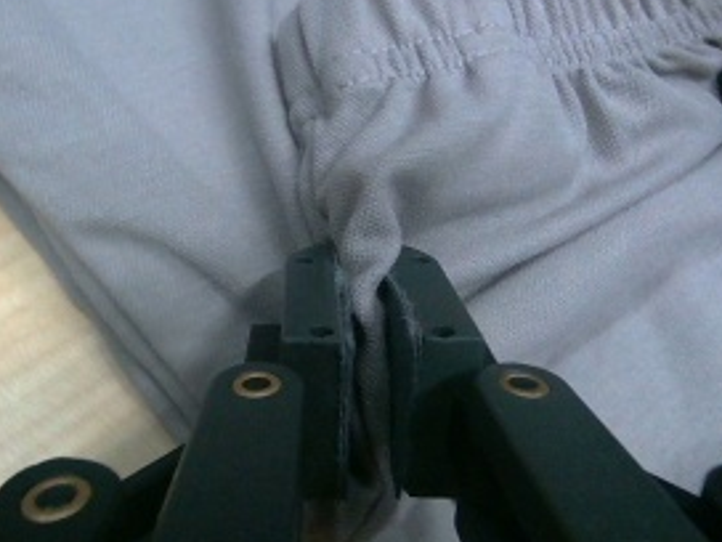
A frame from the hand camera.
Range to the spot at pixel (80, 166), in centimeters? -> Roughly 10.2 cm
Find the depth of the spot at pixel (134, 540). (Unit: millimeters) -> Roughly 58 mm
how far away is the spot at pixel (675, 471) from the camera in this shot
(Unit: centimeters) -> Roughly 10.5 cm
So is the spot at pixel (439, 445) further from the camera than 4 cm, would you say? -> Yep
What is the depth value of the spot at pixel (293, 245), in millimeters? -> Roughly 110 mm
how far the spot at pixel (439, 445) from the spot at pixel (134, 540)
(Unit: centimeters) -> Roughly 4.1 cm
